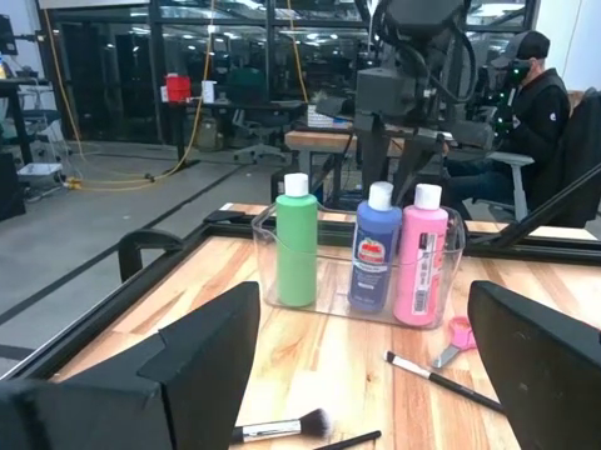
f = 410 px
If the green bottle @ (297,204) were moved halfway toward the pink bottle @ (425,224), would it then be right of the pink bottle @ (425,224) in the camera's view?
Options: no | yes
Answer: no
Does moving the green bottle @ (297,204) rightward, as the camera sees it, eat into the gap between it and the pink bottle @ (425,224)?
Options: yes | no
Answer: yes
